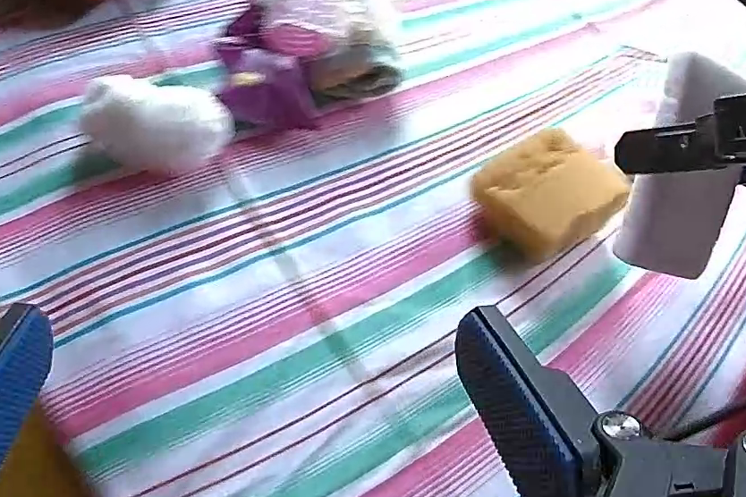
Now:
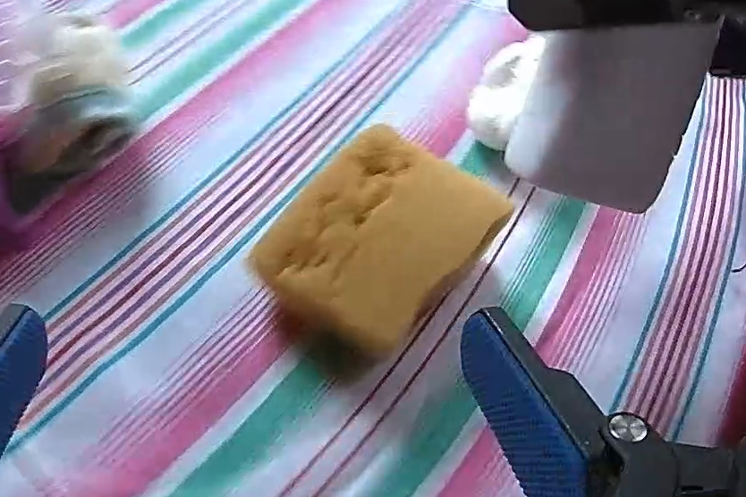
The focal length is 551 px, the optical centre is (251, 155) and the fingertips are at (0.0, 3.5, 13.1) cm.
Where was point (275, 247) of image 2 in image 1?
[489, 174]
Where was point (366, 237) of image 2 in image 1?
[544, 181]
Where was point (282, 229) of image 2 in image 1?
[501, 162]
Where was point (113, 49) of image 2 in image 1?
[396, 27]
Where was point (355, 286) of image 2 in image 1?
[535, 204]
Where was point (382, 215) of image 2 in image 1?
[556, 172]
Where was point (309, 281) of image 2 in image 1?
[507, 196]
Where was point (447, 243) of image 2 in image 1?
[592, 197]
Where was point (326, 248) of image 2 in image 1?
[519, 181]
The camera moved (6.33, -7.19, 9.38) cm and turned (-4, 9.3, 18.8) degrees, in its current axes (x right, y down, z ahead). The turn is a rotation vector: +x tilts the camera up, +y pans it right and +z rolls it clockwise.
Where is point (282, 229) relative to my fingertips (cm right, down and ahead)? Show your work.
In image 1: (501, 162)
Lens distortion: significant, but it mostly cancels in the depth
With the camera's turn undone = (501, 162) rotated by (4, -9.3, -18.8) degrees = (386, 62)
Disparity in y = 62 − 229 = -167 px
Pixels from centre = 62 − 155 = -93 px
Depth = (focal length × move down − pixels from centre × move ahead) / disparity = (551 × (-7.19) − (-93) × 9.38) / (-167) = (-3961.69 − (-872.34)) / (-167) = -3089.35 / (-167) = 18.5 cm
Right of the camera = (x − centre x) × depth / focal length = (282 − 251) × 18.5 / 551 = 1.0 cm
Down from the camera = (y − centre y) × depth / focal length = (229 − 155) × 18.5 / 551 = 2.5 cm
From the fingertips = (right, down, depth) − fingertips = (1.0, 2.5, 18.5) − (0.0, 3.5, 13.1) = (1.0, -1.0, 5.4) cm
Between the fingers? no
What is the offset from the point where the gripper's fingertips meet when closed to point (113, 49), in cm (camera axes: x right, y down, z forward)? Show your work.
In image 1: (396, 27)
Lens distortion: too large to triangulate
Depth by eye ≈ 23.3 cm
Right of the camera ≈ -6.1 cm
Down from the camera ≈ -4.6 cm
From the fingertips = (right, down, depth) − fingertips = (-6.1, -4.6, 23.3) − (0.0, 3.5, 13.1) = (-6.1, -8.1, 10.2) cm
Between the fingers? no
